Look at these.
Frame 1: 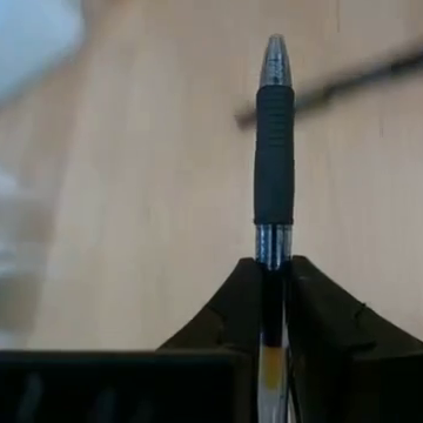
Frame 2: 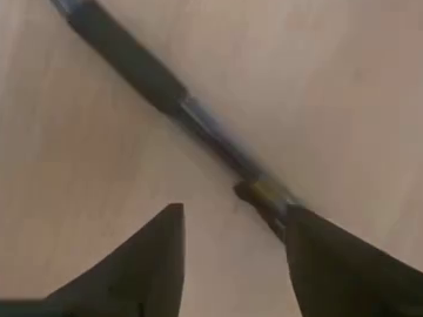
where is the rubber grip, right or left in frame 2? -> left
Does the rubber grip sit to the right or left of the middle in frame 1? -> right
